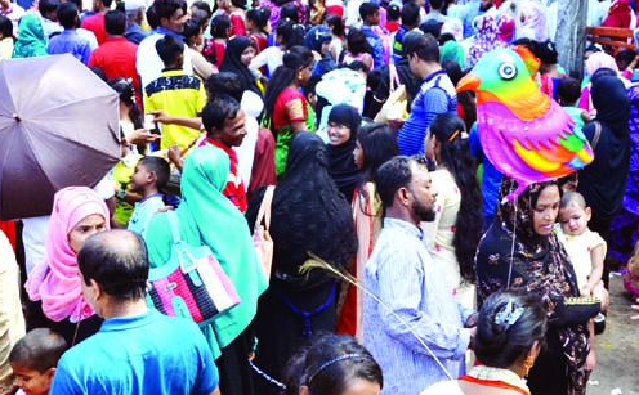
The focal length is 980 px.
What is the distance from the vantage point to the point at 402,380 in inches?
148

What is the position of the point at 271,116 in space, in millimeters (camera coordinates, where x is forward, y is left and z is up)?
(6364, 313, 525)

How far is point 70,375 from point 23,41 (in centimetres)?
615

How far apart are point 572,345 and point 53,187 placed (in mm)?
2363

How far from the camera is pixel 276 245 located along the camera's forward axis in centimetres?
448

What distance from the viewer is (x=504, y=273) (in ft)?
13.5

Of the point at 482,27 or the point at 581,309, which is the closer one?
the point at 581,309

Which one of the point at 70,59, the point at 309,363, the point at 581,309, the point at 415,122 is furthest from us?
the point at 415,122

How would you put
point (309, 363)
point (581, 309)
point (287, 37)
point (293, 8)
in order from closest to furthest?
point (309, 363), point (581, 309), point (287, 37), point (293, 8)

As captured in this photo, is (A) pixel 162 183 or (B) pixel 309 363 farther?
(A) pixel 162 183

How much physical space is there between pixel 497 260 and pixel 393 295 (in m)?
0.66

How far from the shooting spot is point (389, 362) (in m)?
3.76

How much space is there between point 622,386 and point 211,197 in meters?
2.92

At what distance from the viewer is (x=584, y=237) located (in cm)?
497

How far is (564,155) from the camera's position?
440 centimetres

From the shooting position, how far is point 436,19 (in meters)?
9.73

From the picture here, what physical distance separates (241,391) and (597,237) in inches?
78.9

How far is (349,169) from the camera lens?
5858mm

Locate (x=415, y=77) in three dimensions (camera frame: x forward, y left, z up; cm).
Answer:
(704, -68, 85)

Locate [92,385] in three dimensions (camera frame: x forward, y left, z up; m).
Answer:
(2.82, 0.66, -0.54)

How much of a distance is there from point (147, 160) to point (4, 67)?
836 millimetres

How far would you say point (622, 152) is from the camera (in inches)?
277

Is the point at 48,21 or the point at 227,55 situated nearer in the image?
the point at 227,55
